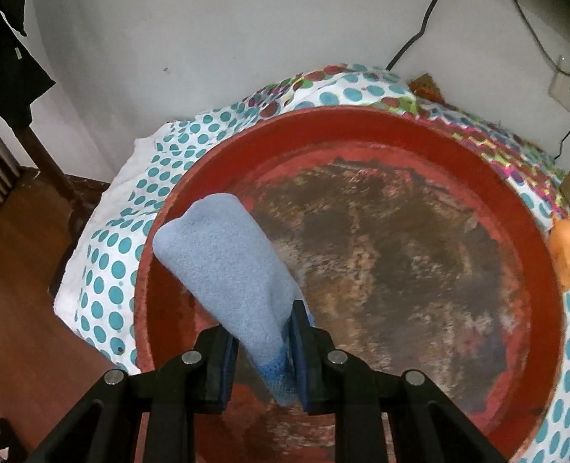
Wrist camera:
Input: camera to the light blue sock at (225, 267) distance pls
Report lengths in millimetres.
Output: 94 mm
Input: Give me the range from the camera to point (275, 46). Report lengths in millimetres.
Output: 363 mm
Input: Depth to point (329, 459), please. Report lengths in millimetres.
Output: 104 mm
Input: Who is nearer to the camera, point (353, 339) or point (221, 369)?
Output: Point (221, 369)
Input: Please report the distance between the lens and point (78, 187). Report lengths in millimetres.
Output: 1003 mm
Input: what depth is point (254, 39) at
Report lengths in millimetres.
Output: 360 mm
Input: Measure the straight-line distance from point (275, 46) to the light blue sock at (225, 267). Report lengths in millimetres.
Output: 427 mm
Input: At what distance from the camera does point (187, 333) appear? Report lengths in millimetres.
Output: 144 mm
